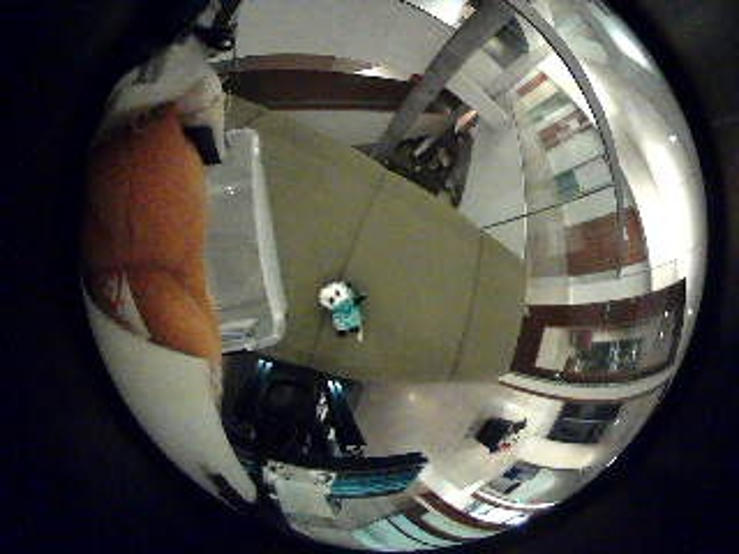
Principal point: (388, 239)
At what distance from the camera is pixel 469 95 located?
138.86 inches

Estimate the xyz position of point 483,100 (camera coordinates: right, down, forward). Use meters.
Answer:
(2.512, -3.696, 3.502)

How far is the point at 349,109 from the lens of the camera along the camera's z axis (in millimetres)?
3784

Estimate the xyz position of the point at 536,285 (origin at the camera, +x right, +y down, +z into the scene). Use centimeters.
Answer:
(174.8, 58.4, 162.4)

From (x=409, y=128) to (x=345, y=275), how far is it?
572.2cm

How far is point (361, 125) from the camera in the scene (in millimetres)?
4314

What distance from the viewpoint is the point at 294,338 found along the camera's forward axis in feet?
1.30

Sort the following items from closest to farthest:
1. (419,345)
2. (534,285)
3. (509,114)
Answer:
(419,345) < (534,285) < (509,114)

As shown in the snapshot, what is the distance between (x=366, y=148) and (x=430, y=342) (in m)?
5.37

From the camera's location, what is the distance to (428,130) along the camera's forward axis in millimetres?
5370

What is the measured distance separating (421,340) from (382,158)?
5295 mm

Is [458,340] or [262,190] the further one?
[458,340]

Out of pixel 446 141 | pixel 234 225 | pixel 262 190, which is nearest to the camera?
pixel 262 190

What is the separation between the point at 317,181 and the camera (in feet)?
1.68

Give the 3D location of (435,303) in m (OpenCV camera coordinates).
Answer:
(0.167, 0.254, 0.617)

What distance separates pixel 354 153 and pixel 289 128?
0.856ft

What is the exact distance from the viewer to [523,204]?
2.32 metres

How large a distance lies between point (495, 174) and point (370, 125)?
3597 millimetres

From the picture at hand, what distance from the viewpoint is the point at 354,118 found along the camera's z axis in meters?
4.07

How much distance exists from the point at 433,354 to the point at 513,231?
2.42 metres

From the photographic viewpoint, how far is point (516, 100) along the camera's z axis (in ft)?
11.92

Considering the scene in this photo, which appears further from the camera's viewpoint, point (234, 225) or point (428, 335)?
point (428, 335)

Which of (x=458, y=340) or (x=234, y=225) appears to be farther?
(x=458, y=340)
